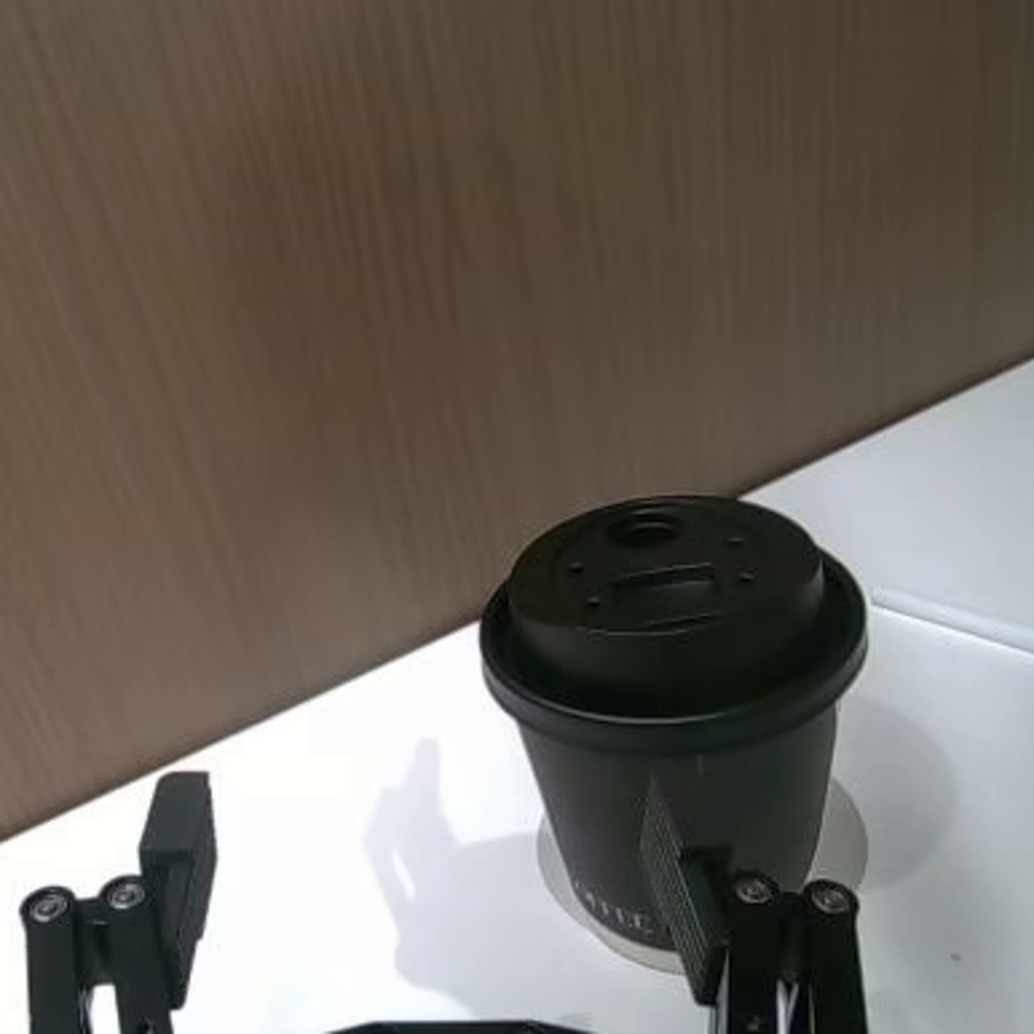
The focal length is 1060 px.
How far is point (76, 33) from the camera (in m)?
0.298
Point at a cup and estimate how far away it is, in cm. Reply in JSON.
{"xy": [671, 638], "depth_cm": 20.4}
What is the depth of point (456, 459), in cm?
41.1
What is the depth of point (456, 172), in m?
0.367
